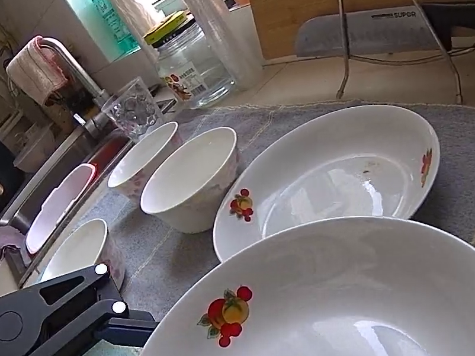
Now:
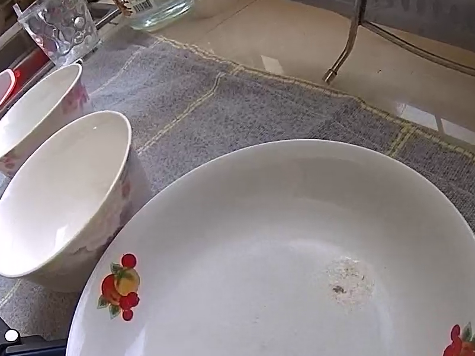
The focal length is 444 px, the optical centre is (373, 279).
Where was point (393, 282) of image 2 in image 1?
[392, 158]
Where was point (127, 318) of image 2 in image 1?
[247, 220]
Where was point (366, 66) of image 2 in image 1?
[360, 85]
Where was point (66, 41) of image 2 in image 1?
[140, 125]
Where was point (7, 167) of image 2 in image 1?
[136, 184]
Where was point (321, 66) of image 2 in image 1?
[333, 91]
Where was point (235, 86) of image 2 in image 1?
[283, 115]
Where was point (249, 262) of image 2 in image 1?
[315, 178]
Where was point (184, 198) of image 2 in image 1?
[272, 156]
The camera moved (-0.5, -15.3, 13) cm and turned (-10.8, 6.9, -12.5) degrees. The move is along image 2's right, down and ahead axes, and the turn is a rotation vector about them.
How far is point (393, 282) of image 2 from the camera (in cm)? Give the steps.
Match in image 1: (392, 158)
Lens distortion: small
Without the rotation = (392, 158) rotated by (10.8, -6.9, 12.5) degrees = (375, 65)
Disparity in y = 65 - 282 = -217 px
Pixels from centre = 65 - 279 = -214 px
Depth = (focal length * move down - pixels from centre * move ahead) / disparity = (444 * (-15.3) - (-214) * 13) / (-217) = (-6793.2 - (-2782)) / (-217) = -4011.2 / (-217) = 18.5 cm
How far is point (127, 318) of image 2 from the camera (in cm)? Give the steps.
Match in image 1: (247, 220)
Lens distortion: too large to triangulate
Estimated depth: about 18.5 cm
